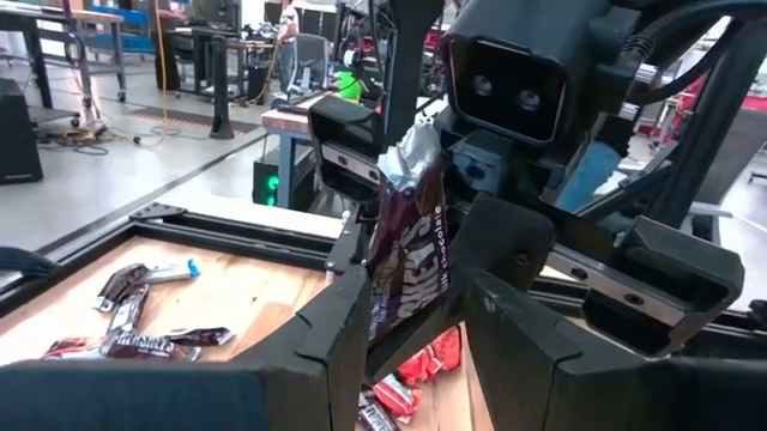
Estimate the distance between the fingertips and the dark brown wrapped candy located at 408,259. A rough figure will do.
~1 cm

